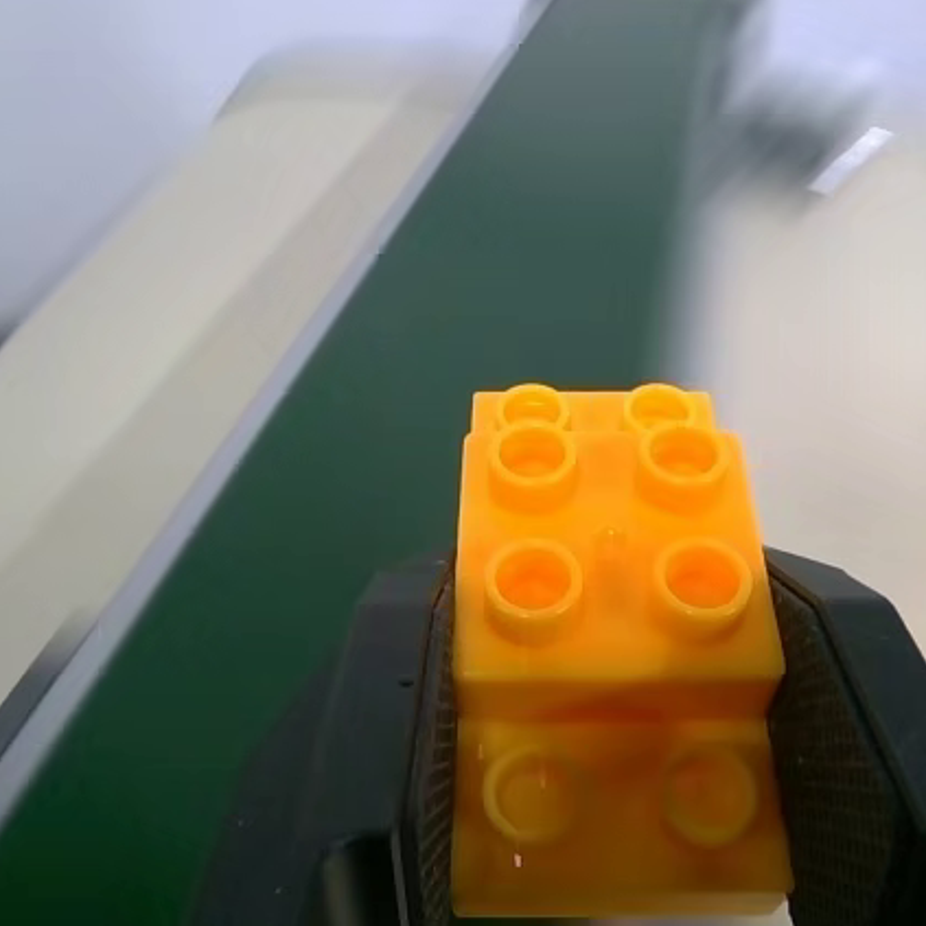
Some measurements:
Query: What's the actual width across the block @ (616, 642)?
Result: 30 mm.
